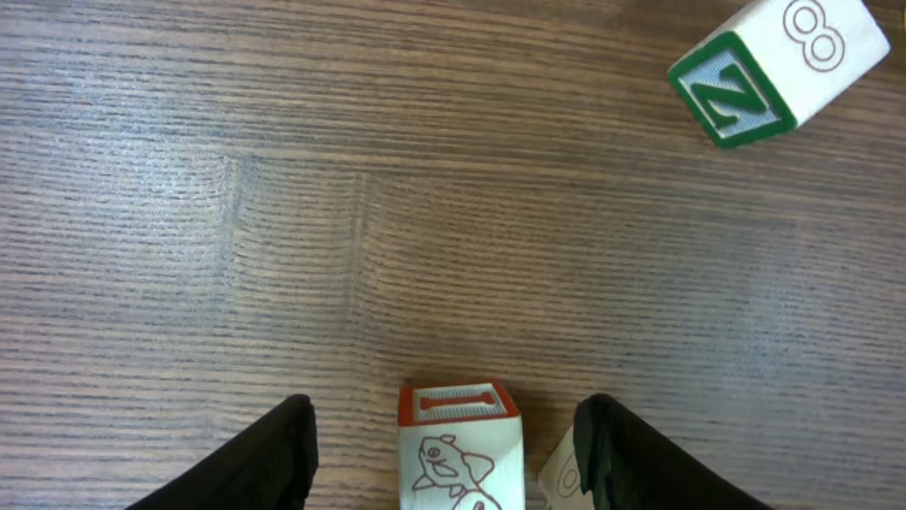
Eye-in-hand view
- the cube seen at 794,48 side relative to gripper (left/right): right
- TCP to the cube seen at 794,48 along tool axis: 5 cm
